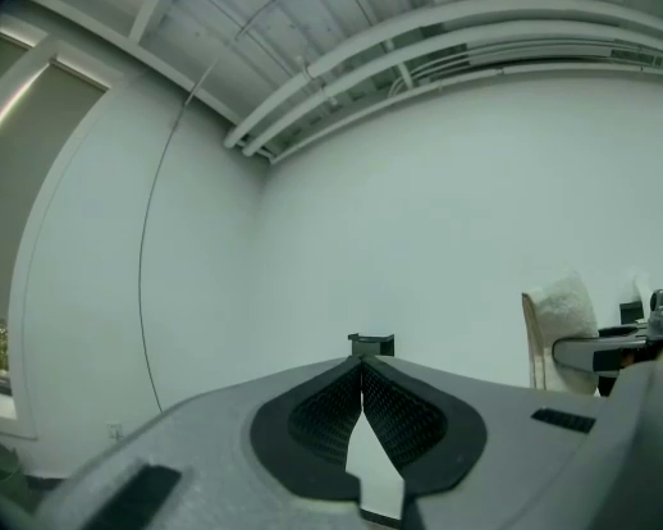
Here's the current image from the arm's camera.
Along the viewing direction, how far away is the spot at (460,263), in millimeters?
about 679 mm

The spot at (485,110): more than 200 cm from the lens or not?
no

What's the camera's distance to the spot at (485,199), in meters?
about 0.655 m

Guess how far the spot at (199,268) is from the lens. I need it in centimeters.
about 122.5 cm

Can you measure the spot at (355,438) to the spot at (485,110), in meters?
about 1.853 m

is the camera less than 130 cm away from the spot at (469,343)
yes

